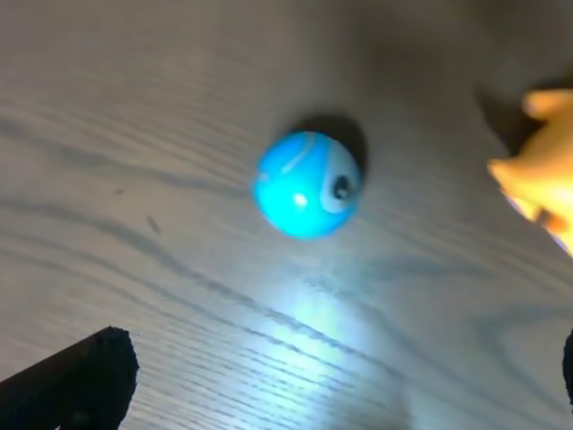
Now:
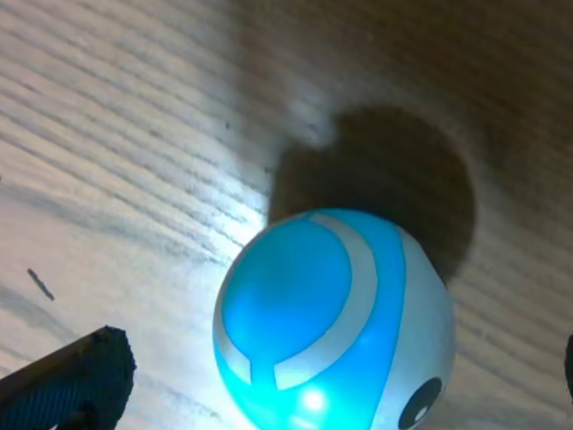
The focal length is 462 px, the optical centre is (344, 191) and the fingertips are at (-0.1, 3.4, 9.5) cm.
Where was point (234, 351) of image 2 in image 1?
[263, 173]
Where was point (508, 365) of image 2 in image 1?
[410, 231]
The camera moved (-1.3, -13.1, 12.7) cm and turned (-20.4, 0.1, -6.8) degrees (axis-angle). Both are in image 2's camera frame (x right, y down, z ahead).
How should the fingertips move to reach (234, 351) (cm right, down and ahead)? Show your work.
In image 1: (263, 173)
Lens distortion: small
Corrected for the turn = (263, 173) rotated by (20.4, -0.1, 6.8) degrees = (268, -12)
Shift in y = -12 - 351 = -363 px
Pixels from centre = -12 - 191 = -203 px
Depth = (focal length * move down - pixels from centre * move ahead) / shift = (462 * (-13.1) - (-203) * 12.7) / (-363) = (-6052.2 - (-2578.1)) / (-363) = -3474.1 / (-363) = 9.6 cm
Right of the camera = (x - centre x) * depth / focal length = (234 - 344) * 9.6 / 462 = -2.3 cm
Down from the camera = (y - centre y) * depth / focal length = (351 - 191) * 9.6 / 462 = 3.3 cm
From the fingertips = (right, down, depth) - fingertips = (-2.3, 3.3, 9.6) - (-0.1, 3.4, 9.5) = (-2.2, -0.1, 0.1) cm
If I closed now, would that point be between the fingertips? maybe
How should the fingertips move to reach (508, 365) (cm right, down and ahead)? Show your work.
In image 1: (410, 231)
Lens distortion: small
Corrected for the turn = (410, 231) rotated by (20.4, -0.1, 6.8) degrees = (416, 72)
Shift in y = 72 - 365 = -293 px
Pixels from centre = 72 - 191 = -119 px
Depth = (focal length * move down - pixels from centre * move ahead) / shift = (462 * (-13.1) - (-119) * 12.7) / (-293) = (-6052.2 - (-1511.3)) / (-293) = -4540.9 / (-293) = 15.5 cm
Right of the camera = (x - centre x) * depth / focal length = (508 - 344) * 15.5 / 462 = 5.5 cm
Down from the camera = (y - centre y) * depth / focal length = (365 - 191) * 15.5 / 462 = 5.8 cm
From the fingertips = (right, down, depth) - fingertips = (5.5, 5.8, 15.5) - (-0.1, 3.4, 9.5) = (5.6, 2.4, 6.0) cm
If I closed now, would that point be between the fingertips? no
